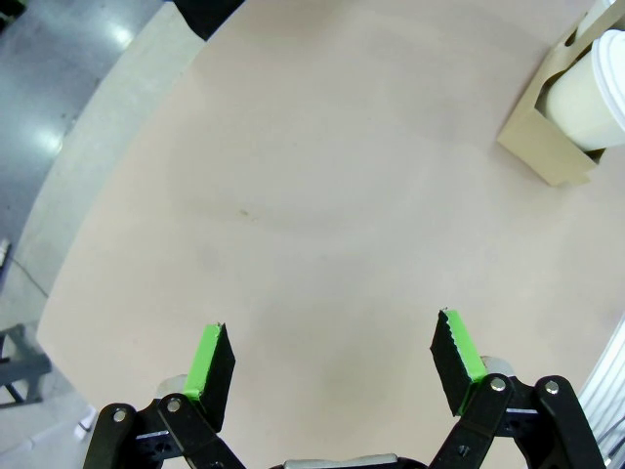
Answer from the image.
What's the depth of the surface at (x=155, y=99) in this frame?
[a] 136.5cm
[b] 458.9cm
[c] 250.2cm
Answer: a
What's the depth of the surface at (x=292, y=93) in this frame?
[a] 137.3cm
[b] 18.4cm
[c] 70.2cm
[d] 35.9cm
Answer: d
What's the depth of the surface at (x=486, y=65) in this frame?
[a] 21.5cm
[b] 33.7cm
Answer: b
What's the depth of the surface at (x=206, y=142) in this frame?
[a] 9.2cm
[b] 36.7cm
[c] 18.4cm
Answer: b
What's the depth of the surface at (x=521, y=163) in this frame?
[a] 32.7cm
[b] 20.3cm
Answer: a
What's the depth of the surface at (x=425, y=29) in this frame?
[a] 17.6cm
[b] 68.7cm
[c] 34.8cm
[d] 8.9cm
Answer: c
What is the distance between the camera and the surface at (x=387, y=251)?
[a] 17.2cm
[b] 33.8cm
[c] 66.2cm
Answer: b
